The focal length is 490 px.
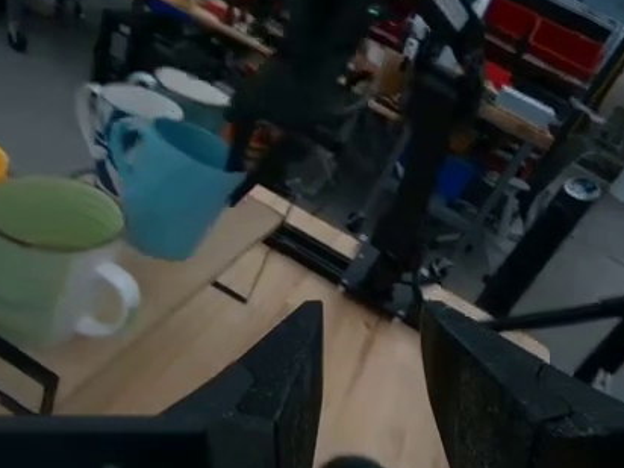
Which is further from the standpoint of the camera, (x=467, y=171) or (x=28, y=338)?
(x=467, y=171)

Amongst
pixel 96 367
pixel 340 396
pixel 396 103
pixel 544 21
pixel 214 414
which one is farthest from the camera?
pixel 544 21

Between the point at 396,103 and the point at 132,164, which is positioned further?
the point at 396,103

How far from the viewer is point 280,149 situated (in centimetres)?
39.0

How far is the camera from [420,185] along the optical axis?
27.84 inches

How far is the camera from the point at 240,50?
115.45 inches

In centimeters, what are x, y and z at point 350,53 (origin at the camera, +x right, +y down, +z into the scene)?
(3.0, -13.9, 37.9)

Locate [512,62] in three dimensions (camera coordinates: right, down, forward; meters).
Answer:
(1.548, -1.319, 3.720)

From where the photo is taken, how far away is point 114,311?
0.34 metres

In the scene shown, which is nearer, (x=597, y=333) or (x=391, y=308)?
(x=391, y=308)

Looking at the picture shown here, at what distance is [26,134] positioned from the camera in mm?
2440

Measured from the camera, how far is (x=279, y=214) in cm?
66.5

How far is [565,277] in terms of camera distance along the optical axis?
3.46 m

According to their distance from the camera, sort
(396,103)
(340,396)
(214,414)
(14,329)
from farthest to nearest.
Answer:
(396,103) > (340,396) > (14,329) > (214,414)

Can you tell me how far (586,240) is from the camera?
14.549 feet

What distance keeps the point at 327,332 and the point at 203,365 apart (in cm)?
21.1

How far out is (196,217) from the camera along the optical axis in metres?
0.41

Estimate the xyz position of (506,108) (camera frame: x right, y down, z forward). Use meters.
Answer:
(1.074, -0.693, 2.664)

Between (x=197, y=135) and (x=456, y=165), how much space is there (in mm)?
2778

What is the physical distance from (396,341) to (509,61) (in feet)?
11.78

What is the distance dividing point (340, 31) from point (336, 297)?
517 mm

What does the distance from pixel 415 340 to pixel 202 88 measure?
1.660ft

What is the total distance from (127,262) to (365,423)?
35.3 centimetres
